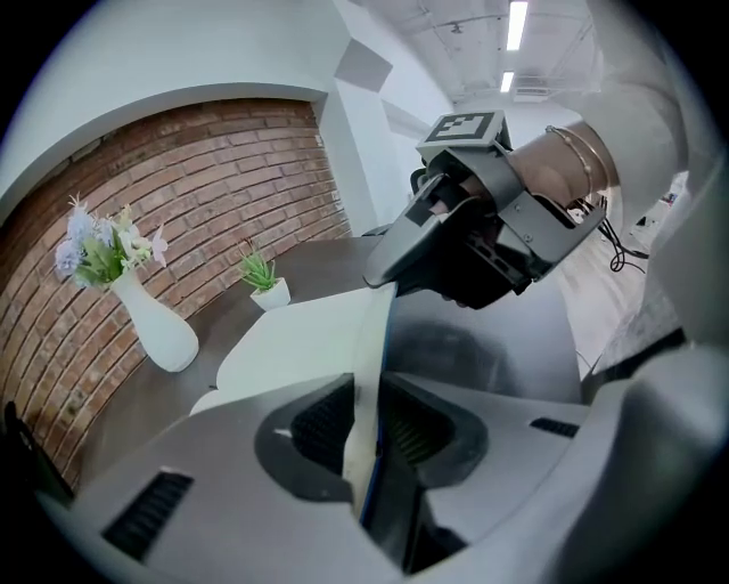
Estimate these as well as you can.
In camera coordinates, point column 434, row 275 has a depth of 13.9 cm.
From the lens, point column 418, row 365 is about 14.9 cm away.
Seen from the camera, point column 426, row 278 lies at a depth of 14.2 cm.
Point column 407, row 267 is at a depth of 13.3 cm.
